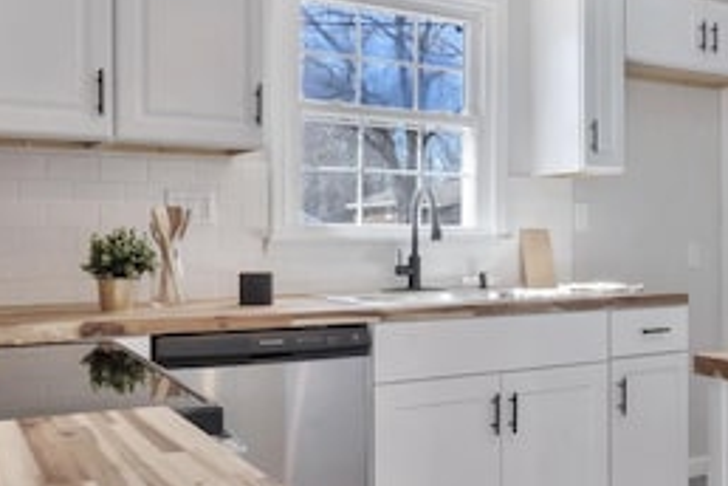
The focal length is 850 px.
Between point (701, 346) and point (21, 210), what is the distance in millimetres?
3093

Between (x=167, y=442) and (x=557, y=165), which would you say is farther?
(x=557, y=165)

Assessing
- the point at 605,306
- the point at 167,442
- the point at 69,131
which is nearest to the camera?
the point at 167,442

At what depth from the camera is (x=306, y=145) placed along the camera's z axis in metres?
3.23

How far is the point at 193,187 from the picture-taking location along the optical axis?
2942mm

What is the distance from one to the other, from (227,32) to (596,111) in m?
1.54

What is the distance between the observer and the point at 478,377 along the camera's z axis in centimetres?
273

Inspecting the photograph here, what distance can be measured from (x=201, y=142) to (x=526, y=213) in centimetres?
152

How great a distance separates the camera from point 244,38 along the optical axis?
2.73 metres

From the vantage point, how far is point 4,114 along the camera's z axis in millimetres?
2416

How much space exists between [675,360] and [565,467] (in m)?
0.64

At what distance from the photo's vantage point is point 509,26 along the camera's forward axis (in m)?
3.56

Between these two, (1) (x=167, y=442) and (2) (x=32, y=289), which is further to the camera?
(2) (x=32, y=289)

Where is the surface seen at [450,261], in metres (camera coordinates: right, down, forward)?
(0.36, 0.07, 3.42)

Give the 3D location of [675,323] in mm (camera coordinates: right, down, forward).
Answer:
(1189, 303, 3164)

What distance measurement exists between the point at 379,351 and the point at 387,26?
1.45m

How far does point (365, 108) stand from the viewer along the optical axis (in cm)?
332

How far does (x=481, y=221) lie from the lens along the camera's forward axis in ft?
11.5

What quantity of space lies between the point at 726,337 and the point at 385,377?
2305 millimetres

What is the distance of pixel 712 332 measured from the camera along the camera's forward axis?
4094 millimetres

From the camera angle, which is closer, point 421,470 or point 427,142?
point 421,470

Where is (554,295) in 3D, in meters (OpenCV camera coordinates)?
(0.70, 0.19, 3.07)

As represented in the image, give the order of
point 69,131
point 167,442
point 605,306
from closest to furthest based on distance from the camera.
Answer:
point 167,442 < point 69,131 < point 605,306
